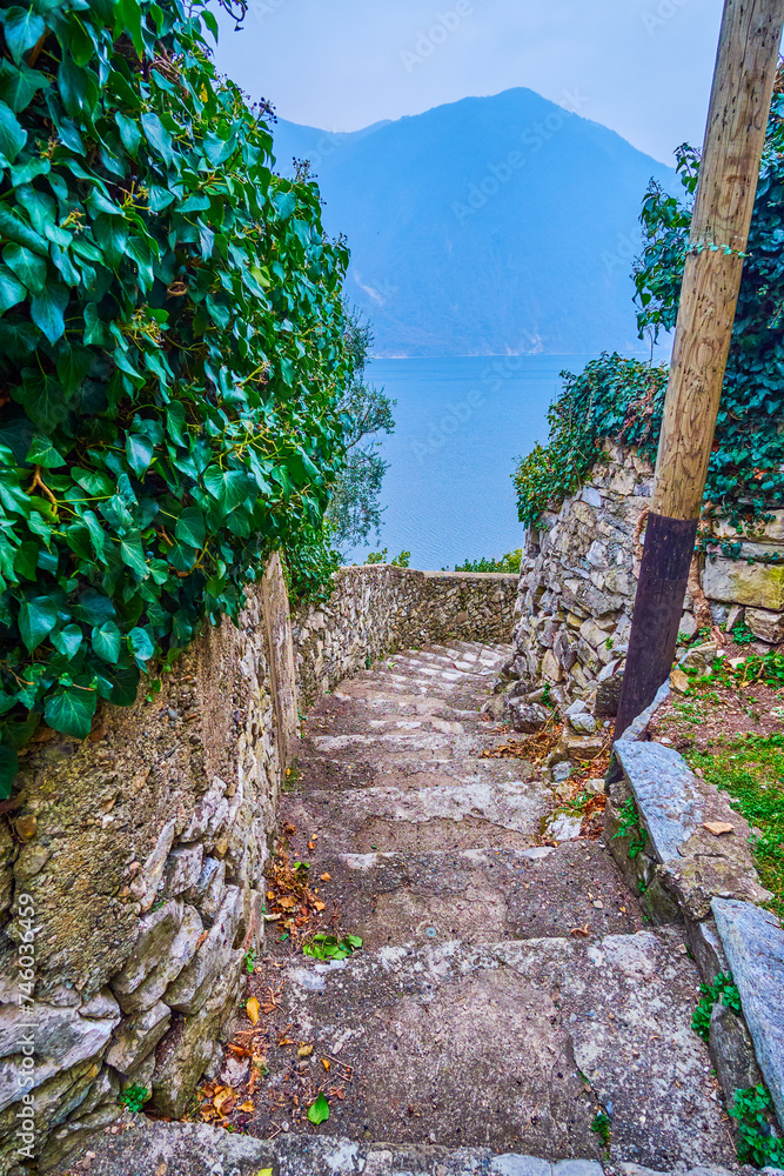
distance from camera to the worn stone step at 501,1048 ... 6.4 feet
